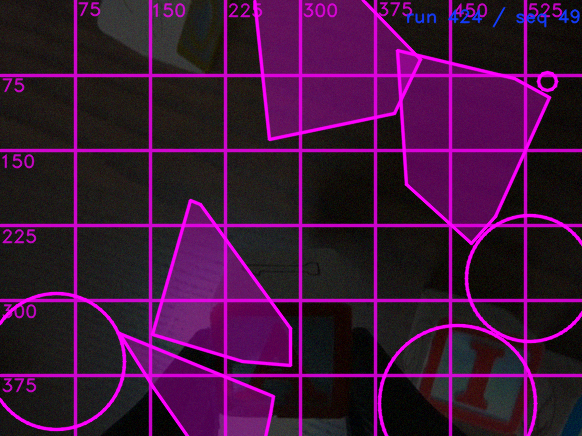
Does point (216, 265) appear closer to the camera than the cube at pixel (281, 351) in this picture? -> no
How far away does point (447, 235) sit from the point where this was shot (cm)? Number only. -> 14.4
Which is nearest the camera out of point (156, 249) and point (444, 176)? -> point (444, 176)
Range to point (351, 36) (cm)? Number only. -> 14.3
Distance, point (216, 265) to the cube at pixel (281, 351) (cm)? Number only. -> 8.3
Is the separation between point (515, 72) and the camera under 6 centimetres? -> no
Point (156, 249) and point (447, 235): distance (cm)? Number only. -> 11.5
